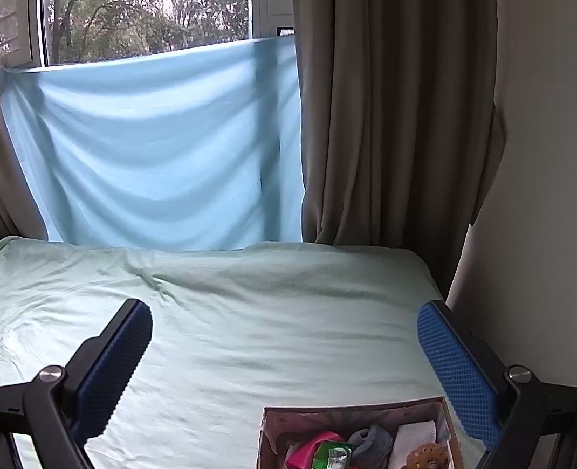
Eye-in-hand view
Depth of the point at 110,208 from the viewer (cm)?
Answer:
Around 115.4cm.
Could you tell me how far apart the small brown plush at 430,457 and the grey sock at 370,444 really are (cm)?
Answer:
Roughly 10.7cm in a straight line.
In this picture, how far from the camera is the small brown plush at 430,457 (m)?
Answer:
I'd estimate 0.411m.
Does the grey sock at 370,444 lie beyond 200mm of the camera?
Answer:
Yep.
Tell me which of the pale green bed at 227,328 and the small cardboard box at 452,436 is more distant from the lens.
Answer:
The pale green bed lies farther out.
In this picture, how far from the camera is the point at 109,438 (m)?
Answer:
Somewhere near 0.491m.
